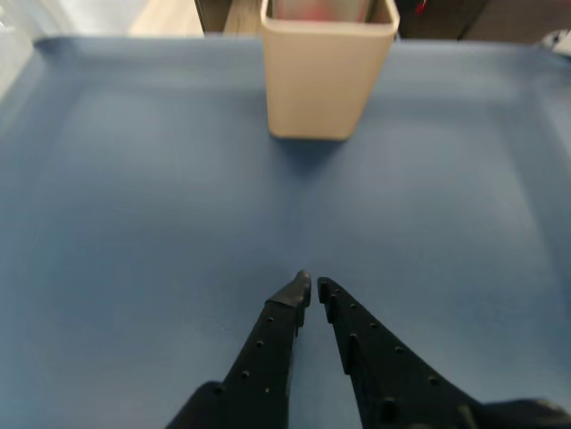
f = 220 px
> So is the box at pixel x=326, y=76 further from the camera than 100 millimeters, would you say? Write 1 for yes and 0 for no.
1
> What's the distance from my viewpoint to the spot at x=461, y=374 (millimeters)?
about 153 millimeters
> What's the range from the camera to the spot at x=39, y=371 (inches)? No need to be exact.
about 6 inches
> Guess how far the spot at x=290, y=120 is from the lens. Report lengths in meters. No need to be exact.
about 0.22 meters
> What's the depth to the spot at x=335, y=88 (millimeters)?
about 189 millimeters
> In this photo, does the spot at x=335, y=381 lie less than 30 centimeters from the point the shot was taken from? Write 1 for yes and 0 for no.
1
